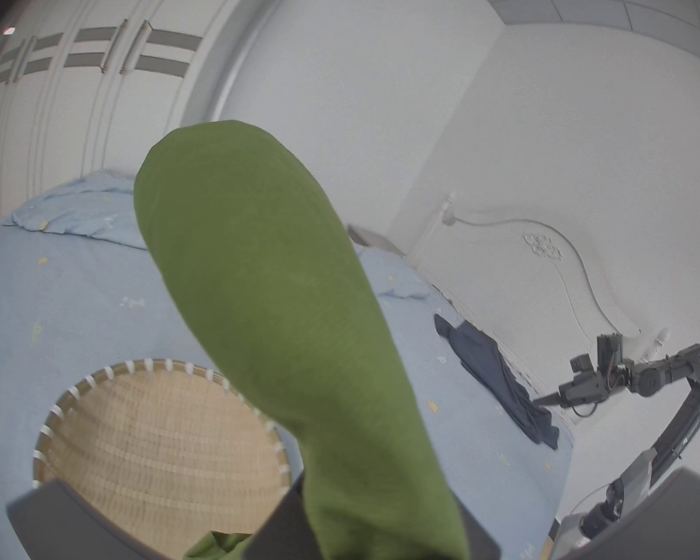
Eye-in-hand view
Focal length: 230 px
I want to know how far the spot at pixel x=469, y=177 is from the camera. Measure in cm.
Close to 133.4 cm.
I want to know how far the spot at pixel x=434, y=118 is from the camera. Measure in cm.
Close to 159.4 cm.
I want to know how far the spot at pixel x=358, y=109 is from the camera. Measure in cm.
Close to 139.9 cm.
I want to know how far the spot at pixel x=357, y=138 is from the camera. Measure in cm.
Close to 151.1 cm.
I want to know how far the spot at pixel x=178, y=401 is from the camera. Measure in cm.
Close to 23.5 cm.
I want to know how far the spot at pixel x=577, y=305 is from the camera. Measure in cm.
Close to 70.2 cm.
